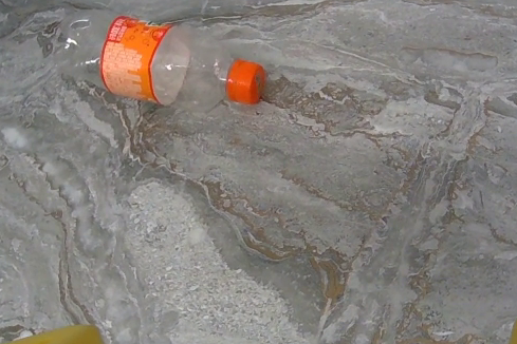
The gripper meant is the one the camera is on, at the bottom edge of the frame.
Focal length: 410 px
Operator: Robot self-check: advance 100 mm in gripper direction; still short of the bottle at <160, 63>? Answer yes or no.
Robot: yes
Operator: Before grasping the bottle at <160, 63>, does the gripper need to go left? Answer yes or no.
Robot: yes
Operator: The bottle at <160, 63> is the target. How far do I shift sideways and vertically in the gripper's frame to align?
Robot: 98 mm left, 26 mm up
